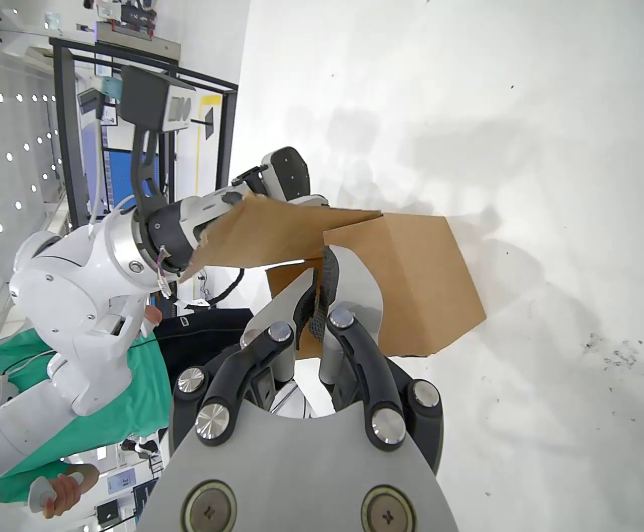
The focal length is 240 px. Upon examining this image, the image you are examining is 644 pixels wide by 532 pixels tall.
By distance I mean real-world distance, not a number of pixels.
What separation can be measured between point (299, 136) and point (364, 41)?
0.129 m

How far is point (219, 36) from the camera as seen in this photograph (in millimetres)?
2040

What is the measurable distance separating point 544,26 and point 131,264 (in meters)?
0.326

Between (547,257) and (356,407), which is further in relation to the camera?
(547,257)

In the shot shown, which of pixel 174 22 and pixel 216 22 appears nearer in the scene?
pixel 216 22

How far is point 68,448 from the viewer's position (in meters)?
0.591

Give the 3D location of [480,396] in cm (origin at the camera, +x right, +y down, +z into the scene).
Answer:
(12.6, 10.1, 17.3)

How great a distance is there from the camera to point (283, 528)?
4.3cm

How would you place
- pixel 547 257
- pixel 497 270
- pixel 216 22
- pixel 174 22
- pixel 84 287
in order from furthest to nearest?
1. pixel 174 22
2. pixel 216 22
3. pixel 84 287
4. pixel 497 270
5. pixel 547 257

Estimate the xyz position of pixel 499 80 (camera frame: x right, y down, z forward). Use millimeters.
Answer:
(123, -118, 145)

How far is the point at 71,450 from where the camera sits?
0.598 meters

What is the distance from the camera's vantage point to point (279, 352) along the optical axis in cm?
7.9

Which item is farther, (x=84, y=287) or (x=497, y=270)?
(x=84, y=287)

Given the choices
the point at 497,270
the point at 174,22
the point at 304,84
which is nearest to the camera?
the point at 497,270

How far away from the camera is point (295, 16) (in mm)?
301

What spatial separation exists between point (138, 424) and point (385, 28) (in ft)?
3.373

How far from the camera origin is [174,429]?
0.061 m

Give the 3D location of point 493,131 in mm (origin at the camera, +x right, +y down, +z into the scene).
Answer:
(121, -86, 152)

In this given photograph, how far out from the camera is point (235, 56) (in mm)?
1869

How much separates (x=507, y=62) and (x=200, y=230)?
0.240 meters

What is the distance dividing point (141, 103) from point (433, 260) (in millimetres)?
211

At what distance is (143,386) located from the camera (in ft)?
2.307

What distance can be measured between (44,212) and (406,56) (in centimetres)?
588.9
